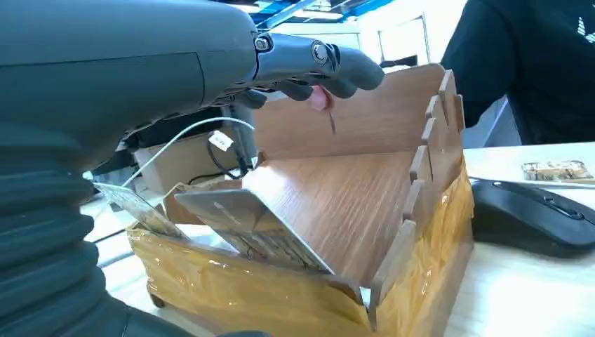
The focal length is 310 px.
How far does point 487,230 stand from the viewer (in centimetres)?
25.7

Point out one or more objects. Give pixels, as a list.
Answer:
- box (421,267)

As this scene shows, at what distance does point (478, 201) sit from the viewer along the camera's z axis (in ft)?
0.865
